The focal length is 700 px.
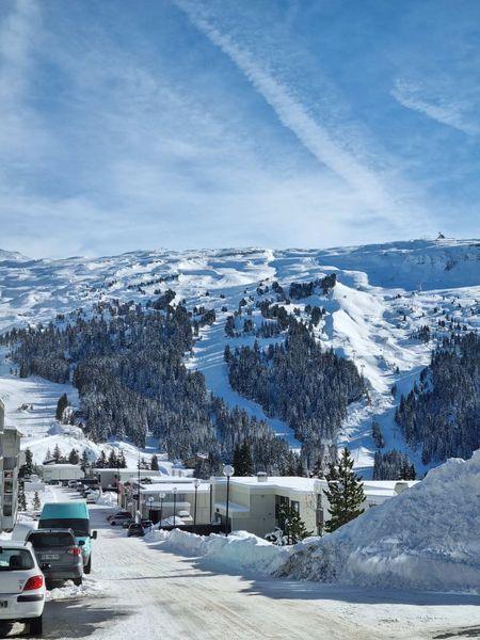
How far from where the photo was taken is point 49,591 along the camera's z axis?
17359 mm

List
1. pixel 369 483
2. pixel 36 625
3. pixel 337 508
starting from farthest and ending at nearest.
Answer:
1. pixel 369 483
2. pixel 337 508
3. pixel 36 625

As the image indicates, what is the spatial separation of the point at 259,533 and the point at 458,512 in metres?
41.9

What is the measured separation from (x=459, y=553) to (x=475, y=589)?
4.77 feet

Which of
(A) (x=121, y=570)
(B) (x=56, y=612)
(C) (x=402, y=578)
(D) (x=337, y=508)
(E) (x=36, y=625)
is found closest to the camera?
(E) (x=36, y=625)

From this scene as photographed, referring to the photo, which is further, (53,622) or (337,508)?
(337,508)

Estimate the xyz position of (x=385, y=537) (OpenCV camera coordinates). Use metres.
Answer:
(4.21, 6.28, 20.31)

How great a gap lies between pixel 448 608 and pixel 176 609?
5707 mm

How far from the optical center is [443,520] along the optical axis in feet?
66.0

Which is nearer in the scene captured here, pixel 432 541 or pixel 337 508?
pixel 432 541

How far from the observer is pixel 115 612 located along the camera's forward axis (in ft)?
47.5

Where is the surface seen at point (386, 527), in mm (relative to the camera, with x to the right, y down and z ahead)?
(4351, 6155, 20828)

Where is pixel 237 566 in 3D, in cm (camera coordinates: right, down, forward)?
(-10, 913, 2595)

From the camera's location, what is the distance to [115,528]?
258ft

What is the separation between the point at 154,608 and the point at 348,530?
876 centimetres

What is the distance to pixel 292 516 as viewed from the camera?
50438 millimetres

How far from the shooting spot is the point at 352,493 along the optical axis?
46188 mm

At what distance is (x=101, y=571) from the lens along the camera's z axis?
85.8 ft

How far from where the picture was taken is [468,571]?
1773cm

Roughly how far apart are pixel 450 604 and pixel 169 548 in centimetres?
2668

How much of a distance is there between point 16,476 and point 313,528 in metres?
34.1

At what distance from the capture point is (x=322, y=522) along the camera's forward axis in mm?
53062

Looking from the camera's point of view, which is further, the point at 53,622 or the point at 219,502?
the point at 219,502
